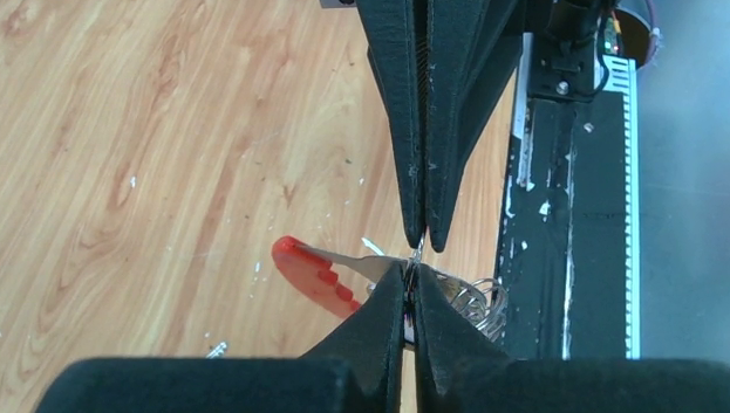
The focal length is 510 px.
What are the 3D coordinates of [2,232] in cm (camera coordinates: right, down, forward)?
(-32.9, 2.3, 49.0)

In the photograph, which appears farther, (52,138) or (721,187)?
(52,138)

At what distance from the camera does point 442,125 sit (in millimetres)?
121

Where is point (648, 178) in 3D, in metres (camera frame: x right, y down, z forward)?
(0.285, -0.028, 0.482)

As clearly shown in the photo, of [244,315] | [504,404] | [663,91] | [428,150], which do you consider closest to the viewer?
[504,404]

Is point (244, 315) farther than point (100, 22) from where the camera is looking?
No

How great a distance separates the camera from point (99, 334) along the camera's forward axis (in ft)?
1.47

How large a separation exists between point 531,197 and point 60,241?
0.44 metres

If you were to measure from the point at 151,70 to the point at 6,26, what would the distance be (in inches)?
7.03

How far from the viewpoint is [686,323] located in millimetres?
425

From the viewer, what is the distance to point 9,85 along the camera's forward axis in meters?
0.56

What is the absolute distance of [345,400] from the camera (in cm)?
3.7

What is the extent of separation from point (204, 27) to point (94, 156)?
0.18 m

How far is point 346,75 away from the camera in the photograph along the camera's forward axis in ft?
1.79

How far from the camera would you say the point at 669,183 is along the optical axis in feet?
1.57

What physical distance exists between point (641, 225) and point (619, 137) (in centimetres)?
9.8

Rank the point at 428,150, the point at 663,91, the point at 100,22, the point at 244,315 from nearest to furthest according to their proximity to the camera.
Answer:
the point at 428,150 → the point at 244,315 → the point at 663,91 → the point at 100,22

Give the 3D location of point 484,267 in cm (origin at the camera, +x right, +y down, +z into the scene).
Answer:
(11.0, 5.6, 45.6)

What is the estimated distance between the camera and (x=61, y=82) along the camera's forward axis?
1.821 ft

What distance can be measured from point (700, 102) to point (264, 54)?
47.7cm

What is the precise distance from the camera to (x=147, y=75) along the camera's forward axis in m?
0.55

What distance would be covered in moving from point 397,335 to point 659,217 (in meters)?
0.47

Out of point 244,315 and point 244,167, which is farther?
point 244,167
